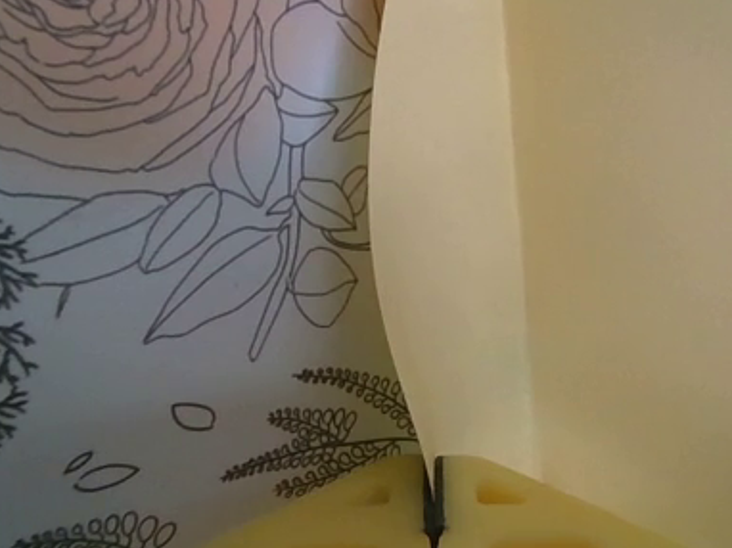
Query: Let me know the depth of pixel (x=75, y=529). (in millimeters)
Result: 78 mm.
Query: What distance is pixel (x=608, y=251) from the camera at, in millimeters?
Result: 104 mm.
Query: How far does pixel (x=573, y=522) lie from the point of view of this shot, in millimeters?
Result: 73 mm.
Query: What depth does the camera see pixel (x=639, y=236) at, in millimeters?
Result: 103 mm.
